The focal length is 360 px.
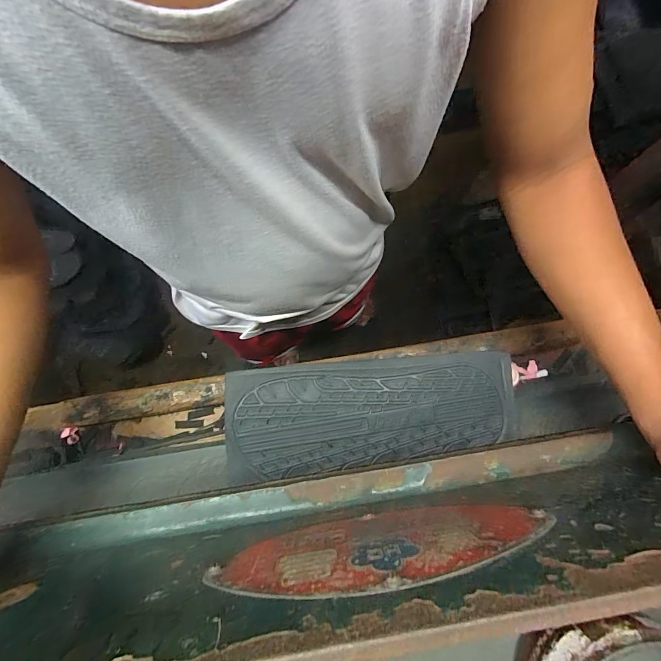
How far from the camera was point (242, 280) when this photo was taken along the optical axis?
0.359m

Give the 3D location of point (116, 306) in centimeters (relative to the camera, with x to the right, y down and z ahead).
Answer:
(-69.2, -7.9, 117.3)

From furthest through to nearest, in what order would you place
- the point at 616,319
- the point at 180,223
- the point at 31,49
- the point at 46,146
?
the point at 616,319 > the point at 180,223 > the point at 46,146 > the point at 31,49

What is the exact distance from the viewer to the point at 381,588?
0.644ft

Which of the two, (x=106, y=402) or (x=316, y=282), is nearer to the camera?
(x=316, y=282)

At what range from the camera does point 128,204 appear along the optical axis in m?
0.243

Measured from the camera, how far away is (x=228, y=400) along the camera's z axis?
0.416 meters

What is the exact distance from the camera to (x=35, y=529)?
1.171 feet

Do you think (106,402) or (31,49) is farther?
(106,402)

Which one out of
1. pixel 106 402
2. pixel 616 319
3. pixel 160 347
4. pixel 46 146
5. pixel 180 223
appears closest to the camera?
pixel 46 146

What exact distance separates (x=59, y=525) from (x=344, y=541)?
0.970ft

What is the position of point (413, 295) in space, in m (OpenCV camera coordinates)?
(0.344, -0.147, 1.510)

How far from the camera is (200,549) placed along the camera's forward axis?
11.74 inches

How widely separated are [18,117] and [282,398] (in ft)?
1.036

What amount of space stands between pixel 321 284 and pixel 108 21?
0.908 ft

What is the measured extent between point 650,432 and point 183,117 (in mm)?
405

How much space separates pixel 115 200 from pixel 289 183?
11.8 centimetres

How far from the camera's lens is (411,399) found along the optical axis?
1.379 feet

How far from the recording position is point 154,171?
8.77 inches

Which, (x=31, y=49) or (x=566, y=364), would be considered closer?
(x=31, y=49)

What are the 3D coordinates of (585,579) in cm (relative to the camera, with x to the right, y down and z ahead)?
(12.2, 12.0, 17.4)

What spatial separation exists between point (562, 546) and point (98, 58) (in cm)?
34.6

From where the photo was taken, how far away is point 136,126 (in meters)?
0.194
